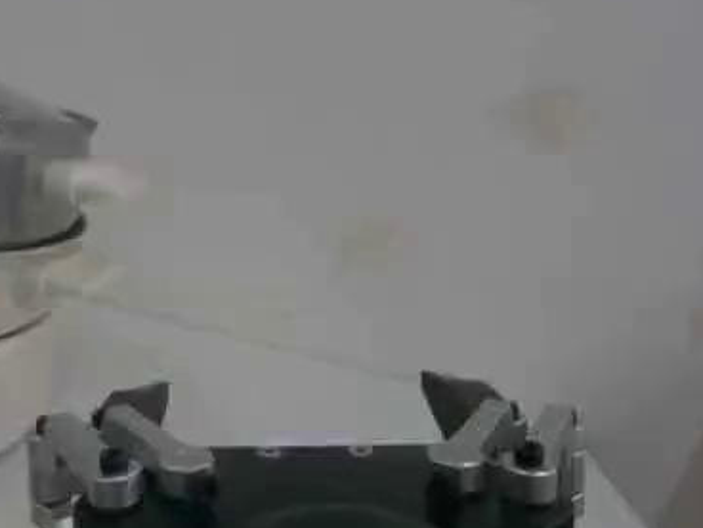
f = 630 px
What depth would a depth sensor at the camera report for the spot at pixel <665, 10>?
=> About 663 mm.
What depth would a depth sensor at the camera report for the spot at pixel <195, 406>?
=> About 530 mm.
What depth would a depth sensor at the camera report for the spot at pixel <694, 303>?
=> About 725 mm.
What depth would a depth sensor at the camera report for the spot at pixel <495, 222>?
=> About 699 mm.
